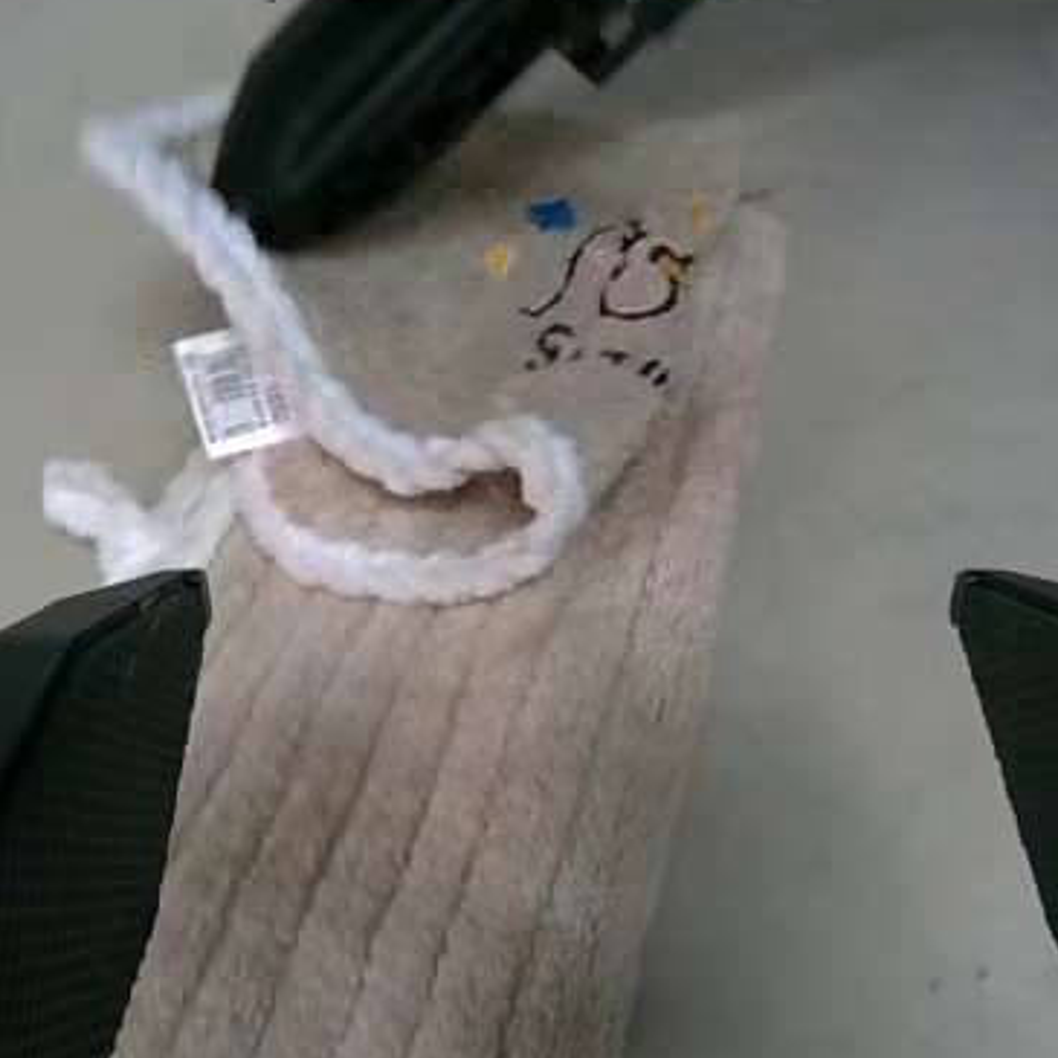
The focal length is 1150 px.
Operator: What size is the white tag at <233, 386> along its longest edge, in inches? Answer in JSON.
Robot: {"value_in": 1.0}
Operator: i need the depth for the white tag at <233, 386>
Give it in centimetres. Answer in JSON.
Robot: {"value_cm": 22.5}
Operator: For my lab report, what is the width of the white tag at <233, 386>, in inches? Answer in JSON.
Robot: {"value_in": 0.6}
